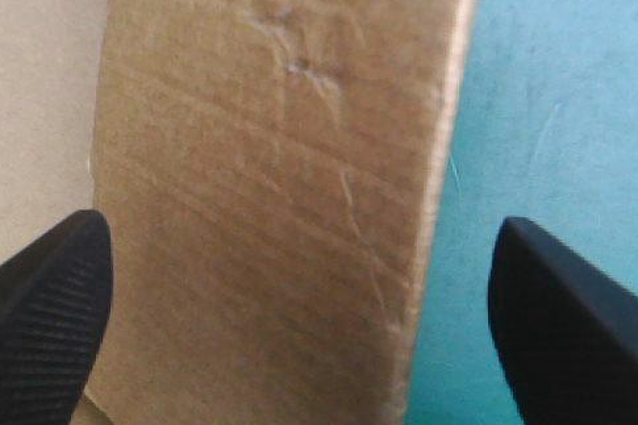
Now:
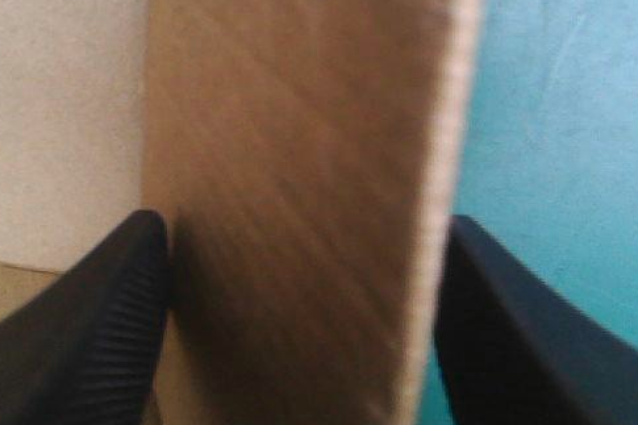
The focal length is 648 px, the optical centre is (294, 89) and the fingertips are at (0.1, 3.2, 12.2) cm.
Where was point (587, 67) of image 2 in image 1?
[562, 145]
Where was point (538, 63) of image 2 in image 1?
[525, 141]
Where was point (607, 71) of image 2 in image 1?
[578, 148]
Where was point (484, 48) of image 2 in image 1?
[481, 126]
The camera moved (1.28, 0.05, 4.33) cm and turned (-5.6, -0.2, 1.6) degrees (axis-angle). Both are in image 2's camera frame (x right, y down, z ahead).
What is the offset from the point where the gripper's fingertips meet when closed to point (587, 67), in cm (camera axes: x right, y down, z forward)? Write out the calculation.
Match in image 1: (562, 145)
Lens distortion: small
Corrected for the turn = (562, 145) rotated by (5.6, 0.2, -1.6) degrees = (564, 74)
Parallax in x = 564 - 587 = -23 px
Pixels from centre = 564 - 294 = 270 px
Depth = (focal length * move right - pixels from centre * move ahead) / parallax = (648 * 1.28 - 270 * 4.33) / (-23) = (829.44 - 1169.1) / (-23) = -339.66 / (-23) = 14.8 cm
Right of the camera = (x - centre x) * depth / focal length = (587 - 294) * 14.8 / 648 = 6.7 cm
Down from the camera = (y - centre y) * depth / focal length = (67 - 89) * 14.8 / 648 = -0.5 cm
From the fingertips = (right, down, depth) - fingertips = (6.7, -0.5, 14.8) - (0.1, 3.2, 12.2) = (6.6, -3.7, 2.6) cm
Between the fingers? no
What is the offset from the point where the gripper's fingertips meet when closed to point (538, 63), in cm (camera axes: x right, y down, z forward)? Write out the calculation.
Match in image 1: (525, 141)
Lens distortion: small
Corrected for the turn = (525, 141) rotated by (5.6, 0.2, -1.6) degrees = (527, 71)
Parallax in x = 527 - 538 = -11 px
Pixels from centre = 527 - 294 = 233 px
Depth = (focal length * move right - pixels from centre * move ahead) / parallax = (648 * 1.28 - 233 * 4.33) / (-11) = (829.44 - 1008.89) / (-11) = -179.45 / (-11) = 16.3 cm
Right of the camera = (x - centre x) * depth / focal length = (538 - 294) * 16.3 / 648 = 6.1 cm
Down from the camera = (y - centre y) * depth / focal length = (63 - 89) * 16.3 / 648 = -0.7 cm
From the fingertips = (right, down, depth) - fingertips = (6.1, -0.7, 16.3) - (0.1, 3.2, 12.2) = (6.0, -3.9, 4.1) cm
Between the fingers? no
